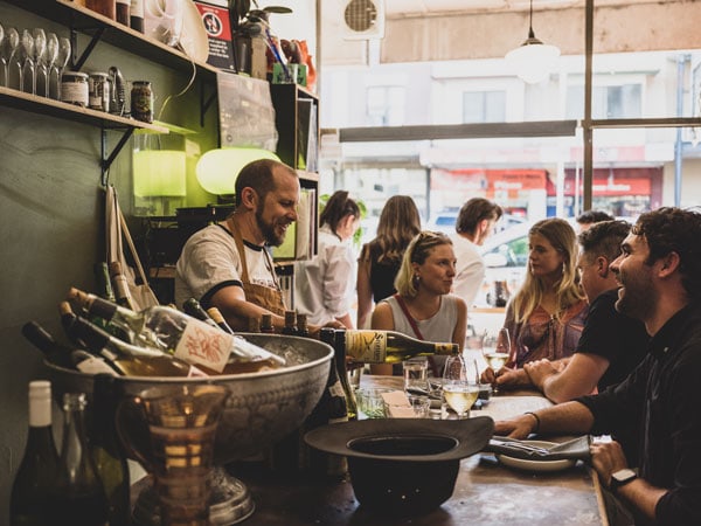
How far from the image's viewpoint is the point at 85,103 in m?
2.47

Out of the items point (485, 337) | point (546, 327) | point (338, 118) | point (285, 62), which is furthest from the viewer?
point (338, 118)

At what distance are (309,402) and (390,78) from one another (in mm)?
9954

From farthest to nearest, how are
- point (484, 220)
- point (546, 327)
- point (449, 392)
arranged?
1. point (484, 220)
2. point (546, 327)
3. point (449, 392)

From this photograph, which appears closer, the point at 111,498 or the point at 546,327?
the point at 111,498

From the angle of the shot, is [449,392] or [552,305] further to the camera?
[552,305]

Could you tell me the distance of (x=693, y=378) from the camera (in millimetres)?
1666

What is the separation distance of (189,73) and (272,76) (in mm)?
617

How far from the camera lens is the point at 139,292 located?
2889 mm

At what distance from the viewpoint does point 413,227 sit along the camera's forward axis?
15.7 feet

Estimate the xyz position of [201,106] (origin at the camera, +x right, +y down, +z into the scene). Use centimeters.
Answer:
(-75, -78, 379)

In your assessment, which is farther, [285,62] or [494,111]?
[494,111]

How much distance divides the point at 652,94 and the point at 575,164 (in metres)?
0.80

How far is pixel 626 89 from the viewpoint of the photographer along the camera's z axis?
238 inches

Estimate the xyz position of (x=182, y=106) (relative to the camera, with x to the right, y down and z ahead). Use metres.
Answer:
(-0.82, -0.77, 3.70)

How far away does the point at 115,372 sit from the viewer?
1.15 meters

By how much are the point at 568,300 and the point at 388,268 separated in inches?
58.8

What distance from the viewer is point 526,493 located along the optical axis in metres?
1.46

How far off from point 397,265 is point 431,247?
1.16 m

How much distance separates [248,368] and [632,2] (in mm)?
5998

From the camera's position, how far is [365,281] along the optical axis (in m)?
4.80

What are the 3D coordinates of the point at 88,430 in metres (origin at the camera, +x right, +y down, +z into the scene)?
(-0.39, 0.25, 1.12)

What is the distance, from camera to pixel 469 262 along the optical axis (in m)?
5.09
